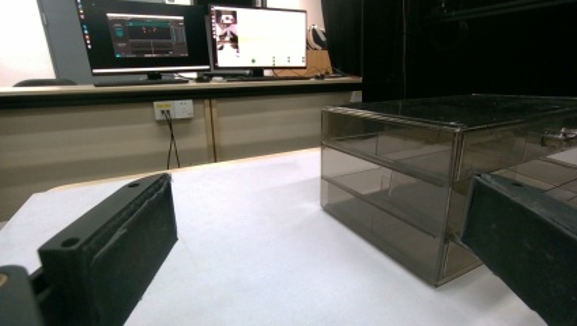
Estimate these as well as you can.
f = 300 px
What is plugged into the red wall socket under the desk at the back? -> The socket is white, with dark cables plugged in
Quick check: how far is the spot at (x=442, y=196) from the long desk at (x=184, y=87)? No need to be exact. Don't use digits. -> one hundred fourteen centimetres
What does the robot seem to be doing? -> Probably opening or closing a drawer
Order the spot at (x=442, y=196) and the spot at (x=66, y=31) by distance to the camera: which is closest? -> the spot at (x=442, y=196)
What's the distance to the long desk at (x=184, y=87) from the camera position? No need to be exact. Don't use digits. -> one hundred sixteen centimetres
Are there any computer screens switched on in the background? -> Yes, two screens on the desk at the back are switched on.
The spot at (x=204, y=245) or the spot at (x=538, y=124), farther from camera? -> the spot at (x=204, y=245)
